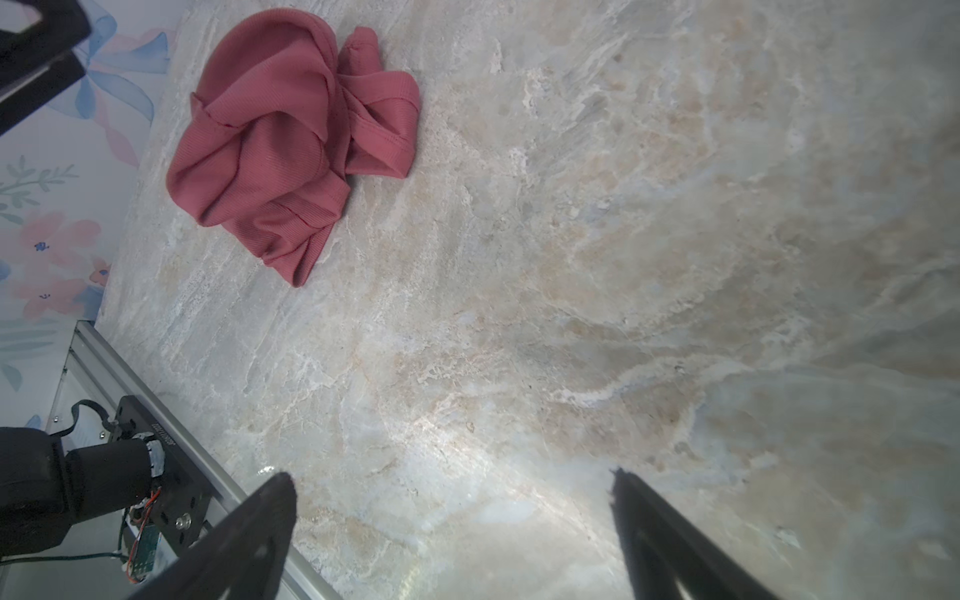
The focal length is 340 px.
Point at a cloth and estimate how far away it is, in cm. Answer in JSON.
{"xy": [301, 119], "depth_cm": 23.0}
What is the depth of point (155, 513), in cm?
34.5
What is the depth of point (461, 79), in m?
0.25
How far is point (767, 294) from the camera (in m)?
0.16
